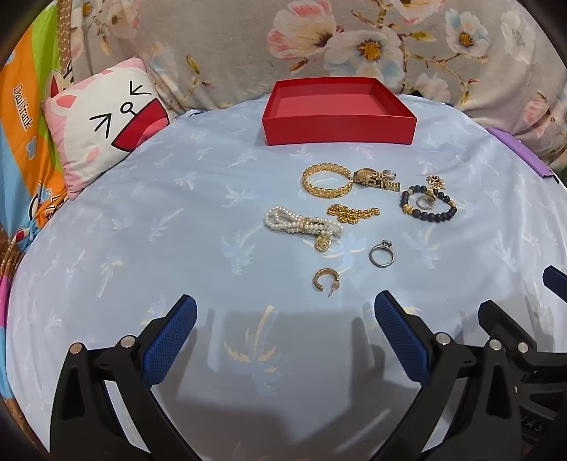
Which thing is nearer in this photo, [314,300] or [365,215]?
[314,300]

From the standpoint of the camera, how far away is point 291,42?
0.399 metres

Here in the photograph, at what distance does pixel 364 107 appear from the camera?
0.390m

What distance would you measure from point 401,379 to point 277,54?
647 mm

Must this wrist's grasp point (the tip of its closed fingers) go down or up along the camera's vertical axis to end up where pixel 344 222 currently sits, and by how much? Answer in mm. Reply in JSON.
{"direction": "up", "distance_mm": 42}

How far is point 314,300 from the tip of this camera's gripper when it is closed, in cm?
2.6

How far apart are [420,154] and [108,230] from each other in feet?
1.524

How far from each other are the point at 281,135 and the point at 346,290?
0.845 ft

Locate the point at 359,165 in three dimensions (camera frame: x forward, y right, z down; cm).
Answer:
(25.8, 9.7, -8.2)

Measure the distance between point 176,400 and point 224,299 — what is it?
8.3 cm

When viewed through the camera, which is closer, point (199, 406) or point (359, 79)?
point (199, 406)

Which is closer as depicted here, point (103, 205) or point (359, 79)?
point (103, 205)

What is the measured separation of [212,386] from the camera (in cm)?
10.3

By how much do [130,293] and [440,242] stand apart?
0.923 ft

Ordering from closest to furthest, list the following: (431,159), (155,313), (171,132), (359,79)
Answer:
(155,313)
(431,159)
(359,79)
(171,132)

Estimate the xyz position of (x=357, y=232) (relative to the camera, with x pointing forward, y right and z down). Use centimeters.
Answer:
(17.9, 6.3, 0.2)

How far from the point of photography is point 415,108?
383mm

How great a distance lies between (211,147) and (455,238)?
0.384m

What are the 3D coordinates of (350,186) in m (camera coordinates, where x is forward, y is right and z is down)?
(0.223, 0.071, -0.047)

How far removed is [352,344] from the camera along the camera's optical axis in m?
0.115

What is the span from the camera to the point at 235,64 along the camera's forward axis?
454mm

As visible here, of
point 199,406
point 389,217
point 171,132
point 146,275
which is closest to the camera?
point 199,406

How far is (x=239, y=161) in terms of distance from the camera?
0.989 feet

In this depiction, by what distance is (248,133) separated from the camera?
377mm

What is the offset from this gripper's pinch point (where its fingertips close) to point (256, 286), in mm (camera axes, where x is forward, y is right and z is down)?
(22, -19, 6)

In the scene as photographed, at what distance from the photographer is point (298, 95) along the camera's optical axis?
0.459 metres

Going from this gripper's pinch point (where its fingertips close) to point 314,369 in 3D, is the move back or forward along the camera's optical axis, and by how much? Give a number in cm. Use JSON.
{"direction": "back", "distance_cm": 2.3}
